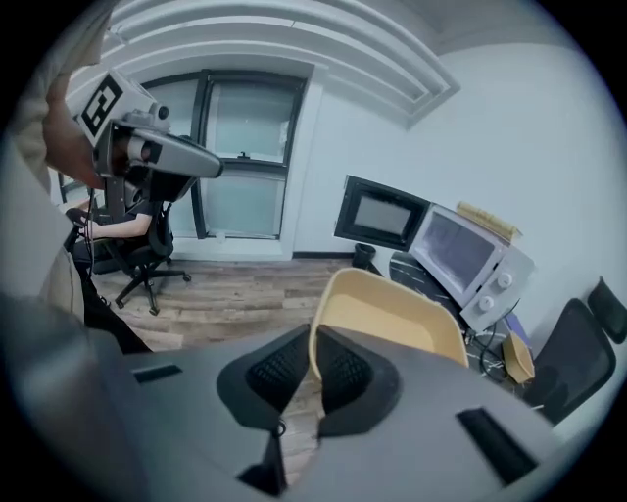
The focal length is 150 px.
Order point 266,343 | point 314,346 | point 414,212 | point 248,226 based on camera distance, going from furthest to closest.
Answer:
point 248,226 > point 414,212 > point 314,346 > point 266,343

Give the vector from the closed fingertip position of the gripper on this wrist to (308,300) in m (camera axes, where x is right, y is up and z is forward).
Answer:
(-0.043, -0.353, 1.058)

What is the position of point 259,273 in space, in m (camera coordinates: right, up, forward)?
(-0.507, -0.206, 1.302)

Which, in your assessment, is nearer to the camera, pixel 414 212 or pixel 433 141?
pixel 414 212

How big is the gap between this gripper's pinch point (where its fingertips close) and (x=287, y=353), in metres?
0.030

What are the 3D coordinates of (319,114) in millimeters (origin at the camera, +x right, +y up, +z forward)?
(44, 1071, 914)

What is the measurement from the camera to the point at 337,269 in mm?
1595

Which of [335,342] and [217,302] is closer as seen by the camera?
[335,342]

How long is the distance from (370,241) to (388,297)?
46.0cm

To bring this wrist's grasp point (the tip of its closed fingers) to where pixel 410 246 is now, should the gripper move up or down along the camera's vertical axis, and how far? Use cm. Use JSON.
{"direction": "up", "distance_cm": 7.1}

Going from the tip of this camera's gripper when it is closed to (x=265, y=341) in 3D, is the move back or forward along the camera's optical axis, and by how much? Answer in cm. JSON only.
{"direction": "back", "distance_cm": 2.7}

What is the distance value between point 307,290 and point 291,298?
6.44 inches

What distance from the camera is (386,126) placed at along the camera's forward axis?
3.427 ft

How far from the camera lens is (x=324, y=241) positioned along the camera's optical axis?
158.4cm

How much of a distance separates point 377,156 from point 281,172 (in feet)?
3.037

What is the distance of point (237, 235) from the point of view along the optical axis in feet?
5.075

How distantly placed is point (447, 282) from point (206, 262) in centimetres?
172.8

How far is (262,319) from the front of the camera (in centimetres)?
93.6

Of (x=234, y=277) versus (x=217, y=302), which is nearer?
(x=217, y=302)

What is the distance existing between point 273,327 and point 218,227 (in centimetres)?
122.3

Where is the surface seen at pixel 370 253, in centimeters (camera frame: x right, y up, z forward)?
(62.2, -3.1, 156.4)

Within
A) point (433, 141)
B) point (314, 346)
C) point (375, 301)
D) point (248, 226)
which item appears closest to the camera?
point (314, 346)

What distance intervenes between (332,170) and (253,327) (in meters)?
1.371

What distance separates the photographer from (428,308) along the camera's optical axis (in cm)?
14.1

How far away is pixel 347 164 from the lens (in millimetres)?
1180

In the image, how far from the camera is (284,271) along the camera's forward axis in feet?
4.585

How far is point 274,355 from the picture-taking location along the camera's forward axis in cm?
7.0
